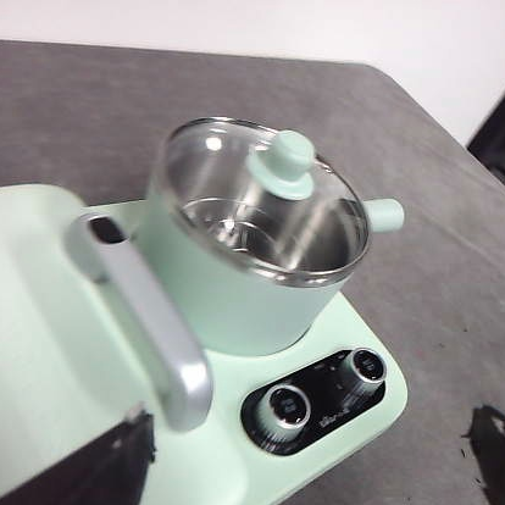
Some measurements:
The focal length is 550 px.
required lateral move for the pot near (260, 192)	left
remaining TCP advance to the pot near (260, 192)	11.2in
